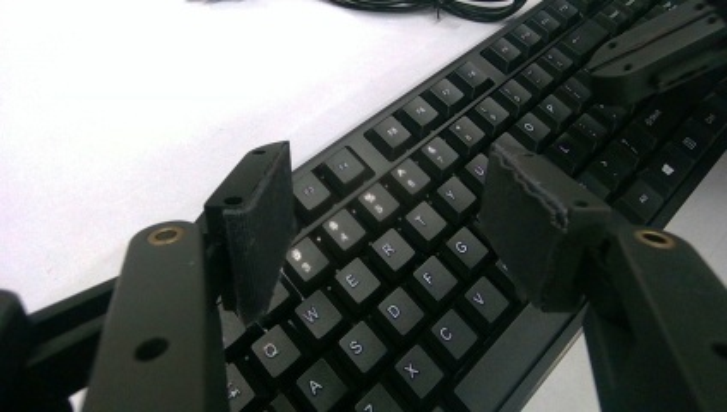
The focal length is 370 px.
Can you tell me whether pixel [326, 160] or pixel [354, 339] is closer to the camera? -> Pixel [354, 339]
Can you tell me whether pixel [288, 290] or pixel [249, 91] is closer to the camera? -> Pixel [288, 290]
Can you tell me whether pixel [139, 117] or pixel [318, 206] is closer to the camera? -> Pixel [318, 206]
